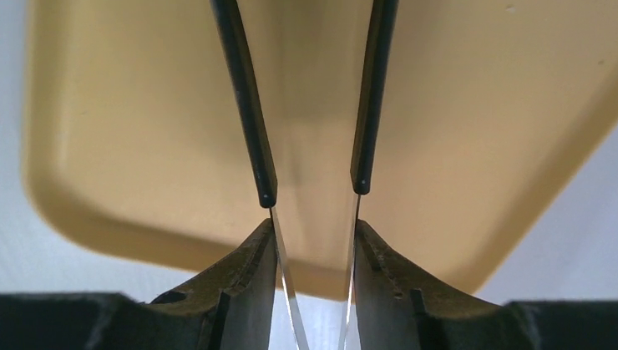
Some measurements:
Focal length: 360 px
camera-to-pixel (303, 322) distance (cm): 21.1
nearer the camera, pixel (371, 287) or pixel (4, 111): pixel (371, 287)
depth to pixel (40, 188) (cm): 15.0
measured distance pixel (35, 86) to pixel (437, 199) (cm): 17.5
